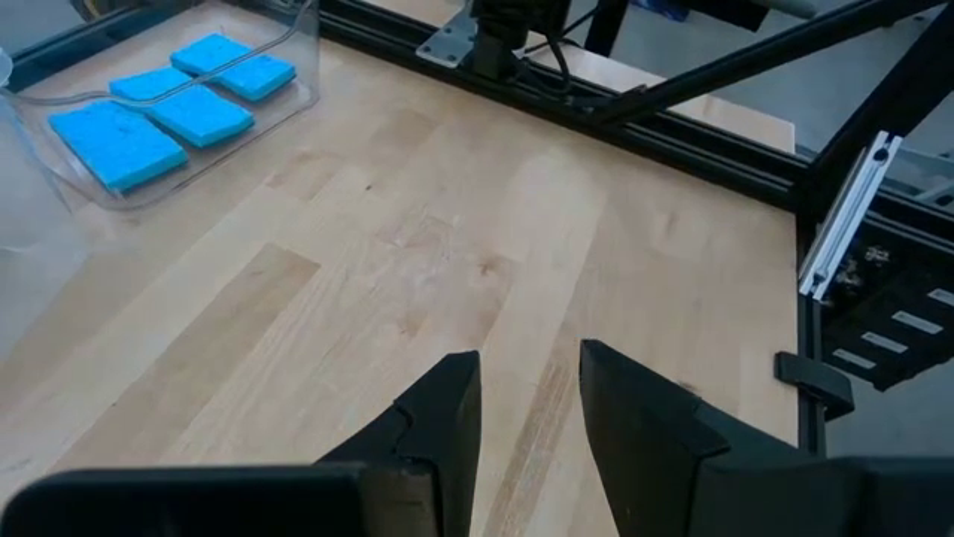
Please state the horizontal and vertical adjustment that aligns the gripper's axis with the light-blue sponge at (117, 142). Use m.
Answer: left: 0.312 m / up: 0.022 m
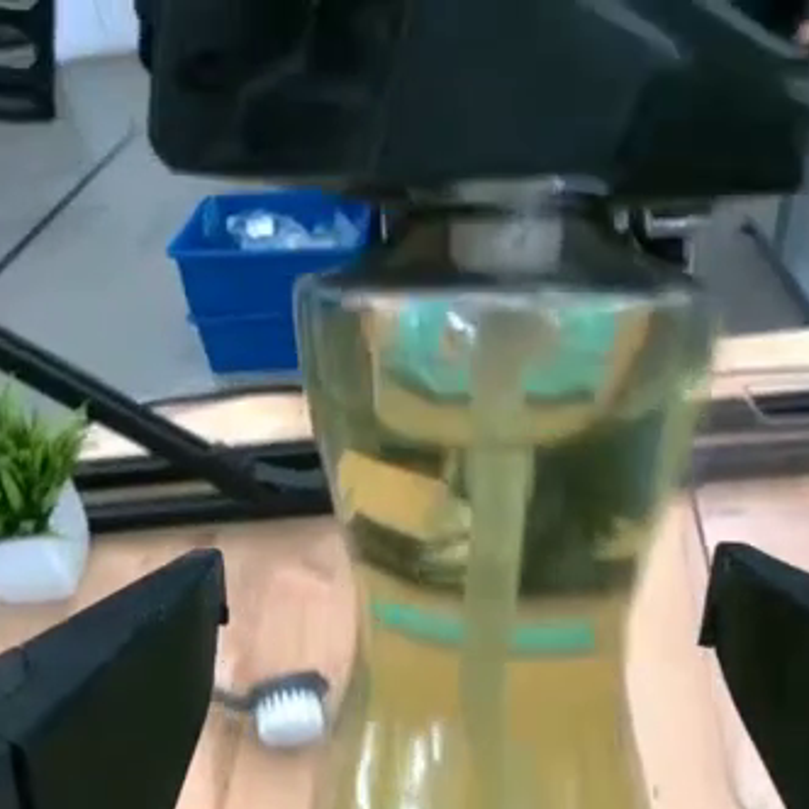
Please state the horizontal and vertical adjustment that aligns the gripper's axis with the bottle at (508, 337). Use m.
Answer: right: 0.003 m / up: 0.036 m
